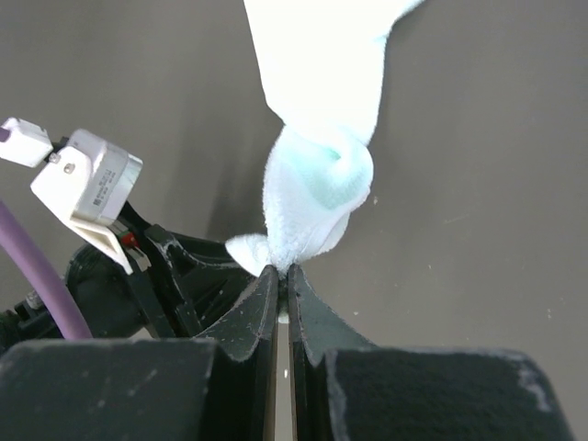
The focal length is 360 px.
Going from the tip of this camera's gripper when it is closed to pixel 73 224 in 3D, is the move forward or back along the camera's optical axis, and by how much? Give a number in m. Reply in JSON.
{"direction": "forward", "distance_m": 0.037}

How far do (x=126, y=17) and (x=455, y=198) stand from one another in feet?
1.208

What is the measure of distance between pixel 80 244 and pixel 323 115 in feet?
0.911

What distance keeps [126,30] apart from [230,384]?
1.376ft

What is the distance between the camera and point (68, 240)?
0.369 meters

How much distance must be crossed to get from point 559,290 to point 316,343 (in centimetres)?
33.4

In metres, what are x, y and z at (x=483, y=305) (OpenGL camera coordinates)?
(0.171, -0.074, -0.322)

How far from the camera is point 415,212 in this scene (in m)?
0.328

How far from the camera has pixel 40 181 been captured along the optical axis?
18.5cm

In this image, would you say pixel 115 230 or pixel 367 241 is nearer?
pixel 115 230

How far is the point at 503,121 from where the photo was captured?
31.8cm

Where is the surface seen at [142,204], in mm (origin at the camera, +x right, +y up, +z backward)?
(-152, 19, -360)

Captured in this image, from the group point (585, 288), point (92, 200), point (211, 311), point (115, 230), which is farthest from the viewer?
point (585, 288)

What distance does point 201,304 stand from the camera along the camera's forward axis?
0.256m

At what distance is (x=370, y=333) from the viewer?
33.5cm

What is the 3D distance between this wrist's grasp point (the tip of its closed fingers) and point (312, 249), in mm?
20

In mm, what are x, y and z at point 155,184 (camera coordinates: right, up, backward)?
(-138, 39, -358)

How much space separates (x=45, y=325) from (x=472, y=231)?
0.328 metres

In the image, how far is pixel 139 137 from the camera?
36.0cm

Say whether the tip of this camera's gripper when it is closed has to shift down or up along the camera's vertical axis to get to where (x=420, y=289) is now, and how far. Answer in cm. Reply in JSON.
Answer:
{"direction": "down", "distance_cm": 4.1}

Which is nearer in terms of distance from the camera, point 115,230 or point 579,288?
point 115,230

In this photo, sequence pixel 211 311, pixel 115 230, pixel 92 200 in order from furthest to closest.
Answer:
pixel 211 311 → pixel 115 230 → pixel 92 200

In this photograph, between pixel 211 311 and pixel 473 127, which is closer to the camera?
pixel 211 311

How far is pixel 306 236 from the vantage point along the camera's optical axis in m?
0.163

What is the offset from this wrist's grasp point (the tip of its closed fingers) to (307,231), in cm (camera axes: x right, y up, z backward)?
(1.0, 1.6, -1.6)

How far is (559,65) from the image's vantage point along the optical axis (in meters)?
0.312

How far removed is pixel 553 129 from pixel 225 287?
0.312 metres
